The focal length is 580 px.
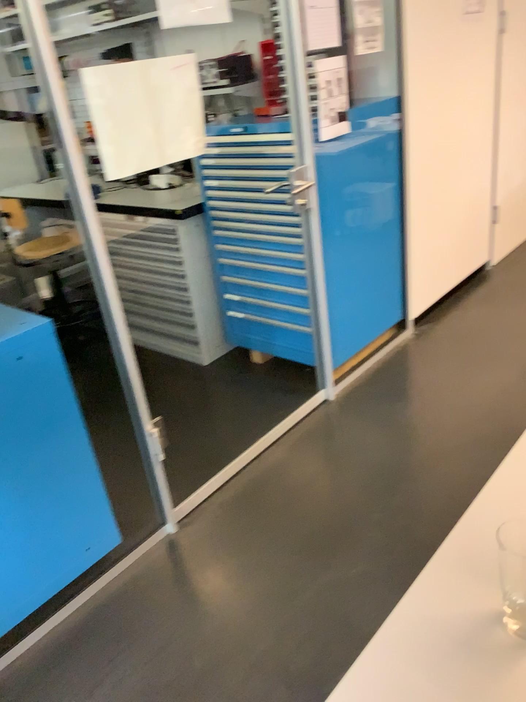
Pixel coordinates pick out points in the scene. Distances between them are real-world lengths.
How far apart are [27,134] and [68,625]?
363 centimetres

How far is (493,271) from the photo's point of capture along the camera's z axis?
3947 millimetres

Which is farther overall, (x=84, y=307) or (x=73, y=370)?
(x=84, y=307)

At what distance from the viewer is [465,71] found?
3182 millimetres

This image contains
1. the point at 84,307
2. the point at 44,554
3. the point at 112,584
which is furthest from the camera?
the point at 84,307

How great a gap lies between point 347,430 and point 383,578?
32.6 inches

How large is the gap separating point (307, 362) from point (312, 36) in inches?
59.5

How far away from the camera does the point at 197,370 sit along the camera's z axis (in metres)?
3.27

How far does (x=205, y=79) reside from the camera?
3.08 meters

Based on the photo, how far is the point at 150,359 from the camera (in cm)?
351

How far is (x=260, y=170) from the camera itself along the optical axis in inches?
106

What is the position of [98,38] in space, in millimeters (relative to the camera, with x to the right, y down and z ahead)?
(-1082, -2022, 3861)

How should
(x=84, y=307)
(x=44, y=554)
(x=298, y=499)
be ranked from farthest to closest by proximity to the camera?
(x=84, y=307)
(x=298, y=499)
(x=44, y=554)

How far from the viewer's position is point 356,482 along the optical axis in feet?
7.38

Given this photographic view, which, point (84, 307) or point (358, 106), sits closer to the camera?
point (358, 106)

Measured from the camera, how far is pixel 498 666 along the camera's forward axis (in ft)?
2.57

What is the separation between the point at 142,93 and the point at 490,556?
4.95 ft

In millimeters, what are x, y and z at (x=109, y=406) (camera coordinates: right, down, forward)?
(-802, 329, 3068)

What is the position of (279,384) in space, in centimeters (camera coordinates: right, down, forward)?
(9, 21, 303)

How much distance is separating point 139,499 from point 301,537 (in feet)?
2.23

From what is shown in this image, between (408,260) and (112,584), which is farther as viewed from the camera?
(408,260)

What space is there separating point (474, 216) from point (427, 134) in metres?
0.87

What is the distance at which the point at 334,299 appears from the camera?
2.73 m
